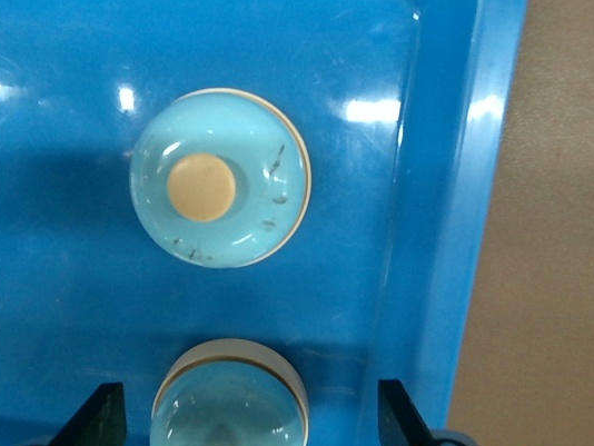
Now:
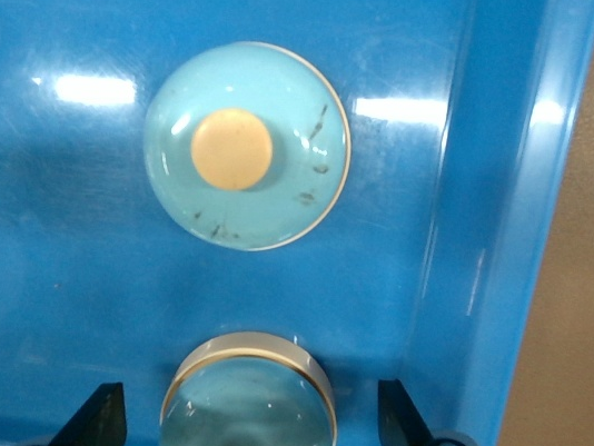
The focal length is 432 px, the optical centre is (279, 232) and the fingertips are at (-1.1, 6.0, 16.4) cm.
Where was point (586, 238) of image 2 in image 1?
[517, 229]
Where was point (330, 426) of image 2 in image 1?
[301, 419]
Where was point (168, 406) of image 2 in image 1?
[158, 406]
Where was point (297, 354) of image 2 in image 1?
[269, 356]
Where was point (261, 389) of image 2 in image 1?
[237, 389]
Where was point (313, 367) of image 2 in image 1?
[283, 366]
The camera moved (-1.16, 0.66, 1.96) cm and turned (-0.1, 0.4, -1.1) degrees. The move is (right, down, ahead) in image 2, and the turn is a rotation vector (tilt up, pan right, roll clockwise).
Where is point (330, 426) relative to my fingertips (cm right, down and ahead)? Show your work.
Same point in image 1: (301, 419)
Lens distortion: small
Without the rotation = (301, 419) rotated by (0.1, -0.4, 1.1) degrees = (294, 418)
Shift in x = 294 - 330 = -36 px
Pixels from centre = 294 - 279 = 15 px
Depth = (focal length · move right - pixels from centre · move ahead) / shift = (432 · (-1.16) - 15 · 1.96) / (-36) = (-501.12 - 29.4) / (-36) = -530.52 / (-36) = 14.7 cm
Right of the camera = (x - centre x) · depth / focal length = (330 - 279) · 14.7 / 432 = 1.7 cm
Down from the camera = (y - centre y) · depth / focal length = (426 - 232) · 14.7 / 432 = 6.6 cm
Offset = (right, down, depth) - fingertips = (1.7, 6.6, 14.7) - (-1.1, 6.0, 16.4) = (2.8, 0.6, -1.7) cm
Would closing now pinch that exact spot? maybe
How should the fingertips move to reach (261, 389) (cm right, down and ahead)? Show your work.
Same point in image 1: (237, 389)
Lens distortion: small
Without the rotation = (237, 389) rotated by (0.1, -0.4, 1.1) degrees = (231, 387)
Shift in x = 231 - 261 = -30 px
Pixels from centre = 231 - 279 = -48 px
Depth = (focal length · move right - pixels from centre · move ahead) / shift = (432 · (-1.16) - (-48) · 1.96) / (-30) = (-501.12 - (-94.08)) / (-30) = -407.04 / (-30) = 13.6 cm
Right of the camera = (x - centre x) · depth / focal length = (261 - 279) · 13.6 / 432 = -0.6 cm
Down from the camera = (y - centre y) · depth / focal length = (389 - 232) · 13.6 / 432 = 4.9 cm
Offset = (right, down, depth) - fingertips = (-0.6, 4.9, 13.6) - (-1.1, 6.0, 16.4) = (0.5, -1.1, -2.8) cm
Would closing now pinch that exact spot? maybe
